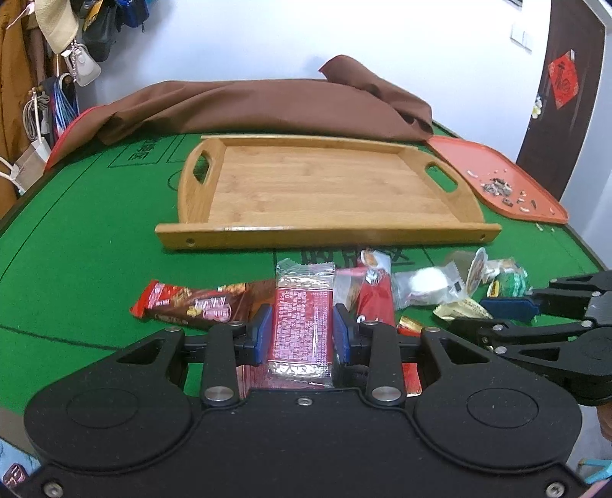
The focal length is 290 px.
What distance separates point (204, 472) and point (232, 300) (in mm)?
160

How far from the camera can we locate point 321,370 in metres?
0.131

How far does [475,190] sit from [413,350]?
435 mm

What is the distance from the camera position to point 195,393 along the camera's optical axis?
144mm

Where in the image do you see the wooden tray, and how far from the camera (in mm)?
(325,184), 357 mm

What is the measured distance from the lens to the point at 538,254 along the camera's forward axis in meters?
0.311

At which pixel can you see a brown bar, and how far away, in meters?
[199,305], 0.186 meters

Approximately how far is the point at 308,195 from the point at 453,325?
0.214m

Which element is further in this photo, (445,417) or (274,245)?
(274,245)

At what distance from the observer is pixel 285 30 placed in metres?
0.821

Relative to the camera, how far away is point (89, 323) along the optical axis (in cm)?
17.5

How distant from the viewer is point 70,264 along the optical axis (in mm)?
217

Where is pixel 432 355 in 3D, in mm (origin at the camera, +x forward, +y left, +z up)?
(77, -39, -35)

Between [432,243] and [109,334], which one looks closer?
[109,334]

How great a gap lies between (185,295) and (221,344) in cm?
12.3

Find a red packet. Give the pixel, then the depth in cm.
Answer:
(300, 326), 14.9 cm

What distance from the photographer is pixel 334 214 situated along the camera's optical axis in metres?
0.307

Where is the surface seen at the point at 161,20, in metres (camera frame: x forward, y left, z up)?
(0.706, 0.526, 0.812)

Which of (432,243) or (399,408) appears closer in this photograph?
(399,408)

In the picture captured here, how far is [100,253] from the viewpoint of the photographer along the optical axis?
0.774ft
